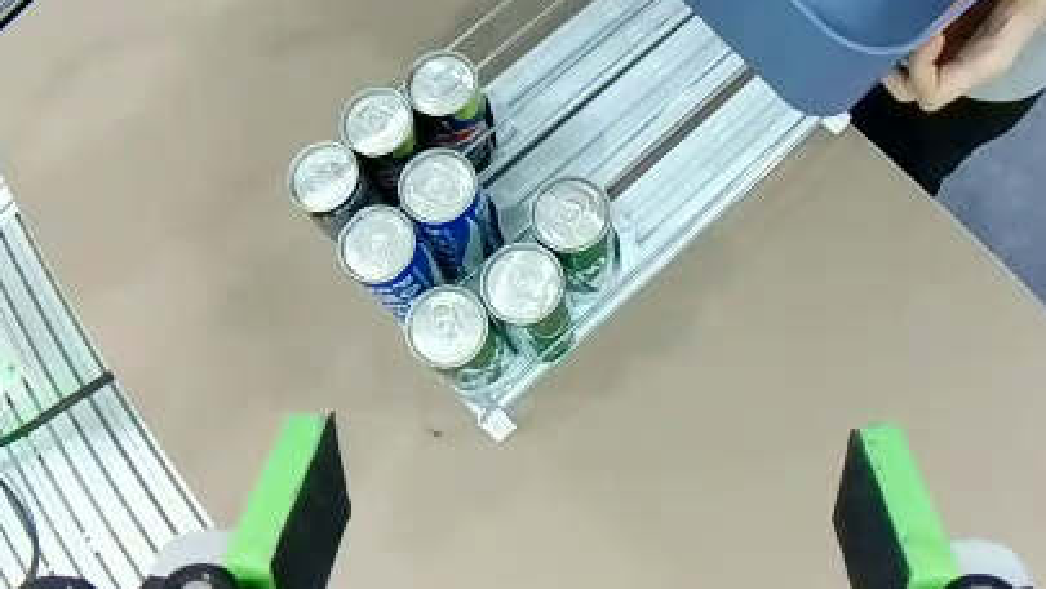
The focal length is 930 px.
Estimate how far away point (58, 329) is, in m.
0.86
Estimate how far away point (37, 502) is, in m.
0.80
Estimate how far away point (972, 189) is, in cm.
163.8
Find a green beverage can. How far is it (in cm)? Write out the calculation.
Position in the image: (574, 231)
Edge pixels: (541, 242), (612, 226)
Apparent size = √((612 - 541)² + (242 - 226)²) = 73 px
Real size ≈ 4.5 cm
Depth = focal length · real size / apparent size = 930 · 4.5 / 73 = 57.3 cm
